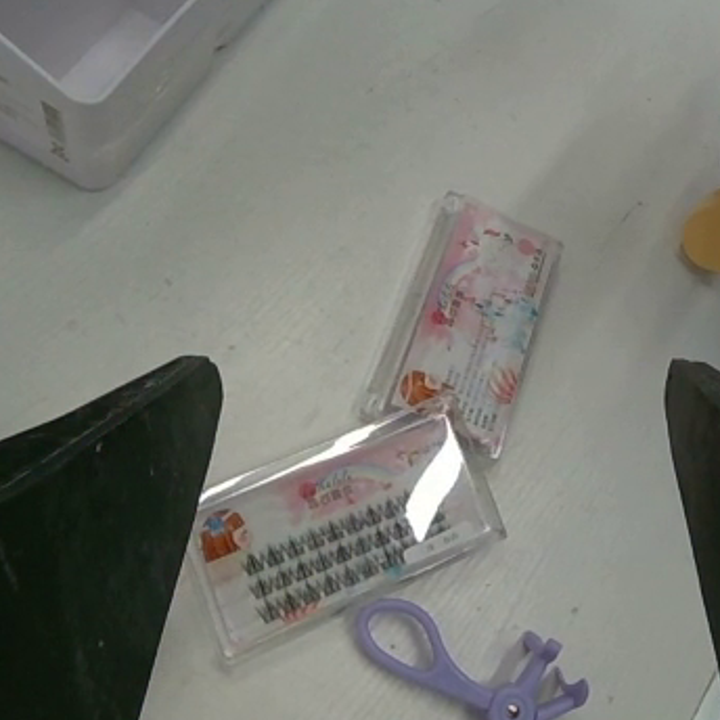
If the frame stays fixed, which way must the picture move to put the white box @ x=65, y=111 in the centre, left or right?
Right.
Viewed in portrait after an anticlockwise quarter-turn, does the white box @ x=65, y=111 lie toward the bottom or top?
Bottom.
